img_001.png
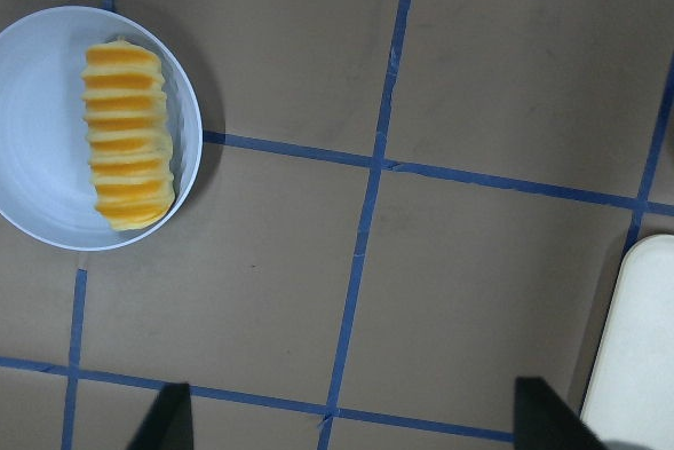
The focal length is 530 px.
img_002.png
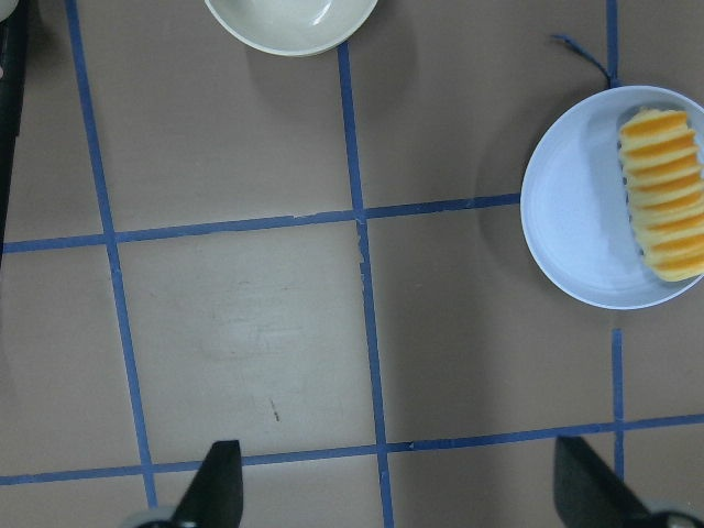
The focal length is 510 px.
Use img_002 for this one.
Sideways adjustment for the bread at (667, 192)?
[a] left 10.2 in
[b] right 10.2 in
[b]
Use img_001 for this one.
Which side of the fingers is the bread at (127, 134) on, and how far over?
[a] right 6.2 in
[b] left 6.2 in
[b]
